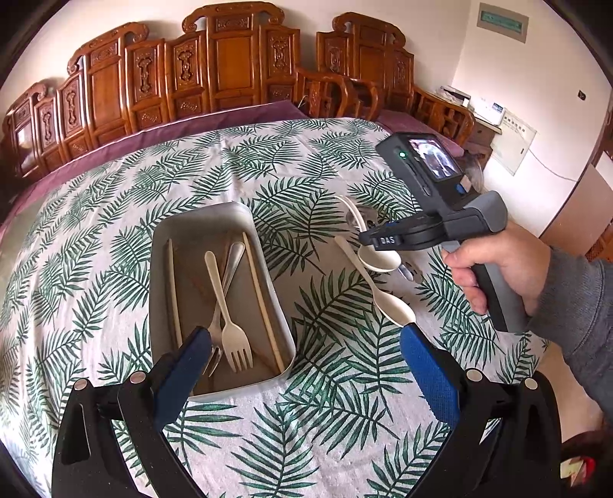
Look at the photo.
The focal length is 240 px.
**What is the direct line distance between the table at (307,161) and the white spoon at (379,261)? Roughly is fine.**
27 cm.

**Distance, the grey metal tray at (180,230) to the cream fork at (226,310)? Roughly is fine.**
13 cm.

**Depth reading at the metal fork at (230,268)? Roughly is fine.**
28 cm.

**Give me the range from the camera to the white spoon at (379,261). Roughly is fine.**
30 cm.

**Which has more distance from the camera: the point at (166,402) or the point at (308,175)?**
The point at (308,175).

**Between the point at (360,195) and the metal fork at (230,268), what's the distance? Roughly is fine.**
25 cm.

